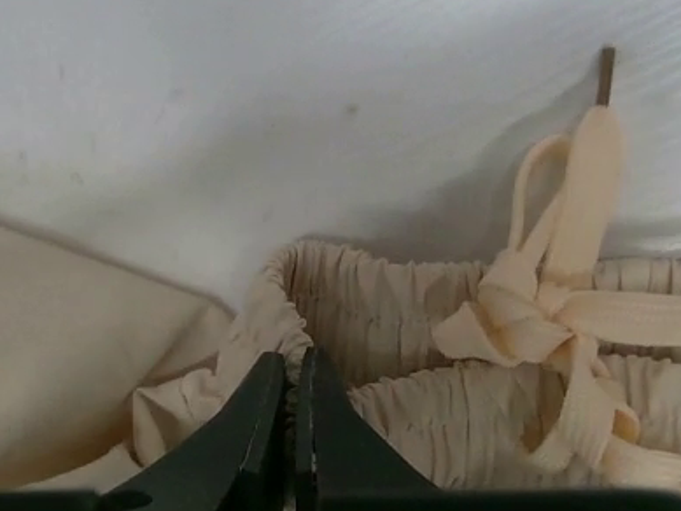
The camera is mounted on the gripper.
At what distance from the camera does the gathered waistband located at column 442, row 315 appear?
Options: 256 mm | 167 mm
167 mm
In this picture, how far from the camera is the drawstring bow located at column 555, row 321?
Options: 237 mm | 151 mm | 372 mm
151 mm
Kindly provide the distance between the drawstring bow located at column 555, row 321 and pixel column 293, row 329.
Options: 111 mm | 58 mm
58 mm
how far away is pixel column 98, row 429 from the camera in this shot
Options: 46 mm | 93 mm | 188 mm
188 mm
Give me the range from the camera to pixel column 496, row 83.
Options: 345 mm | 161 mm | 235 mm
161 mm
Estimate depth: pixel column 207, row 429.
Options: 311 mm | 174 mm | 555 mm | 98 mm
98 mm
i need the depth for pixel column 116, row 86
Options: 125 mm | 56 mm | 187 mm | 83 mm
187 mm
